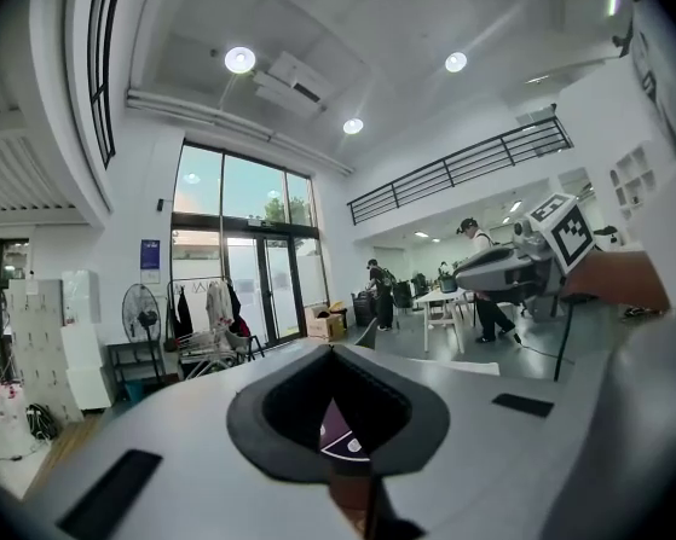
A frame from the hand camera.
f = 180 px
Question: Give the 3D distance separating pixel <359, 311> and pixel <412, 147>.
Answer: around 469.2 centimetres

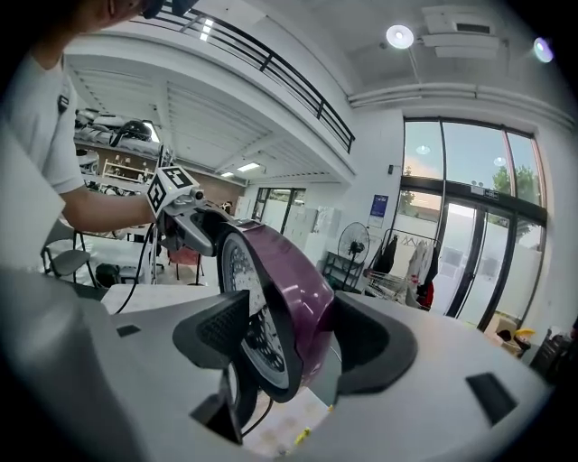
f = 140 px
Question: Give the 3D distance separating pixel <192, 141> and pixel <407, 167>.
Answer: around 541.6 centimetres

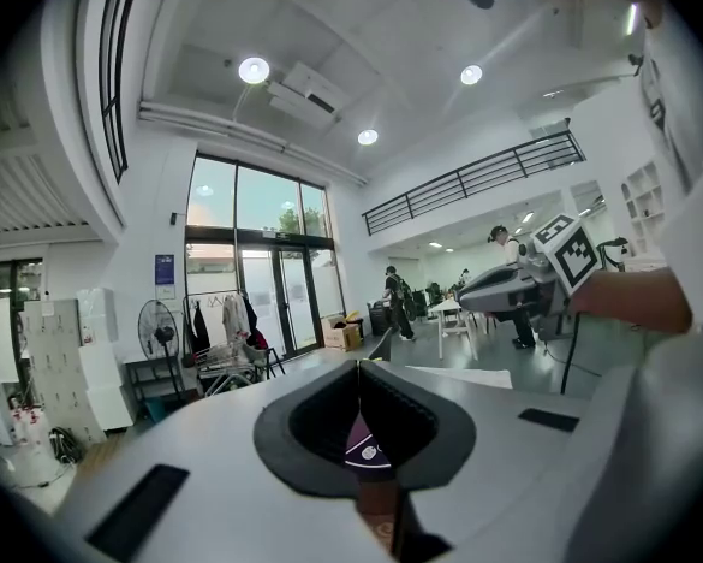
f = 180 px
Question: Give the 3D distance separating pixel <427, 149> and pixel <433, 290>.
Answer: around 485.7 centimetres

